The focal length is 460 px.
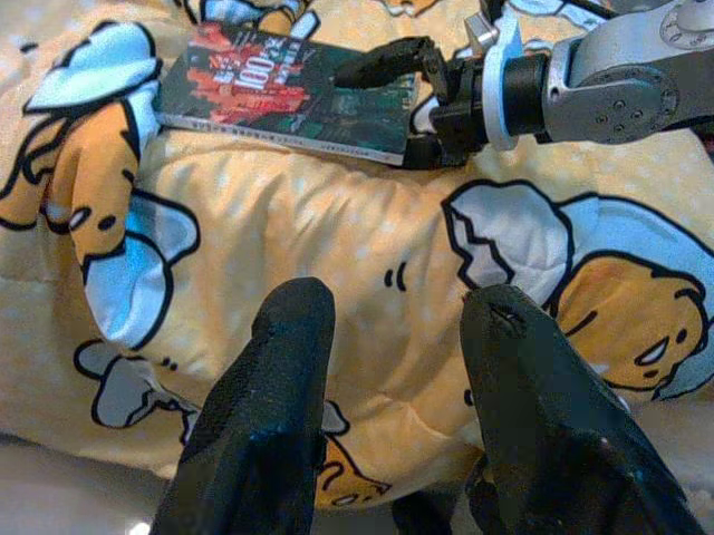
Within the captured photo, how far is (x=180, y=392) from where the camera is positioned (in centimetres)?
39.5

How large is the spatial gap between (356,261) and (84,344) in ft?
0.81

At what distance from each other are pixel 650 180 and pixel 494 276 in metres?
0.18

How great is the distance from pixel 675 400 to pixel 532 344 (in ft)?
1.46

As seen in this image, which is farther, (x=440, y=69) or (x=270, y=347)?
(x=440, y=69)

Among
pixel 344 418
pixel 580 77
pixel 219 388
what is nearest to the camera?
pixel 219 388

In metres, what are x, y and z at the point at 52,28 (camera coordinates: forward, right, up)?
(0.357, -0.240, 0.189)

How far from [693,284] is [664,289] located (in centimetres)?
2.9

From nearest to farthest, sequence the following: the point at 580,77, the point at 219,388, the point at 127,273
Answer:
the point at 219,388, the point at 580,77, the point at 127,273

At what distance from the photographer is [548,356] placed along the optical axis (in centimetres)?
7.2

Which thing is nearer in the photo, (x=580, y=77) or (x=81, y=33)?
(x=580, y=77)

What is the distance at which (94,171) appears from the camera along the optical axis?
29.7 cm

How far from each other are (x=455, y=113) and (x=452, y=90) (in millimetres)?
14

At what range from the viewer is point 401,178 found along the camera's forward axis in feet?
1.17

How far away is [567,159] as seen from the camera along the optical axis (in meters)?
0.37

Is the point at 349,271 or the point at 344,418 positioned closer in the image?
the point at 349,271

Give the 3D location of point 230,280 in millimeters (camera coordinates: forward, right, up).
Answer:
(330, -93, -8)

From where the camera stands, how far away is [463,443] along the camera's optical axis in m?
0.41

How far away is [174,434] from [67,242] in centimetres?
25.7

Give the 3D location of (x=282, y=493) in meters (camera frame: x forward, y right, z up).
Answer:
(0.063, -0.011, -0.031)

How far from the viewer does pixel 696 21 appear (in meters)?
0.22

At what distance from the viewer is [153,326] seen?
0.34 metres

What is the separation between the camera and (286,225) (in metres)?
0.32
